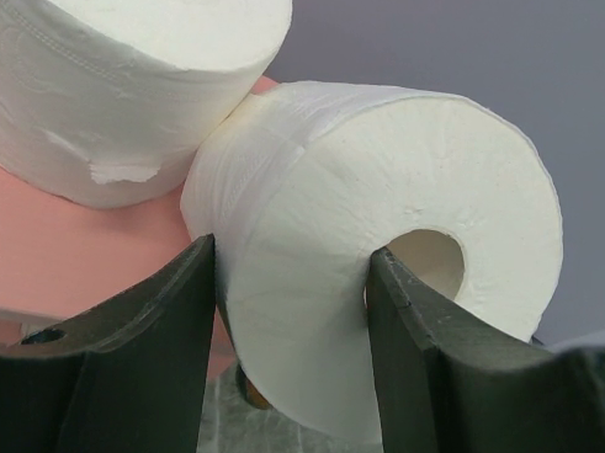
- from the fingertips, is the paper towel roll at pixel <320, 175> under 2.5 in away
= Yes
